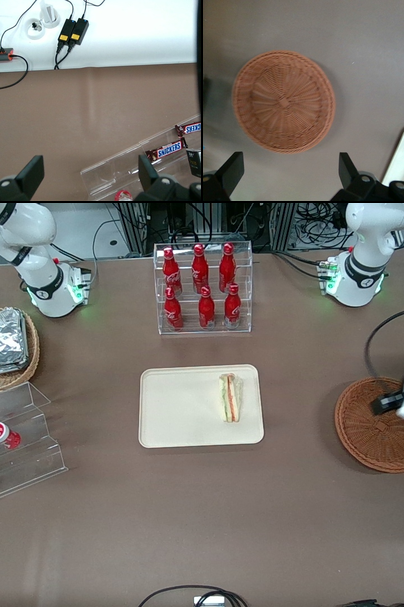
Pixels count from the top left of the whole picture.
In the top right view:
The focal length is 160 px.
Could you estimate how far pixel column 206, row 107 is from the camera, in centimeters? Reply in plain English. The camera sees pixel column 206, row 107 at a depth of 55.3 centimeters.
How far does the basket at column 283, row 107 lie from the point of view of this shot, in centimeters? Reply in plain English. From where the picture was taken, the basket at column 283, row 107 is about 48.5 centimeters away.
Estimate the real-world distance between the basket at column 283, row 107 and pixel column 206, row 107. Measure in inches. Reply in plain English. The direct distance between the basket at column 283, row 107 and pixel column 206, row 107 works out to 11.0 inches.
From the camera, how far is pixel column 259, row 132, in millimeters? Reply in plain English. Pixel column 259, row 132 appears at a camera distance of 502 millimeters.
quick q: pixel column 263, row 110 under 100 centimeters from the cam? Yes
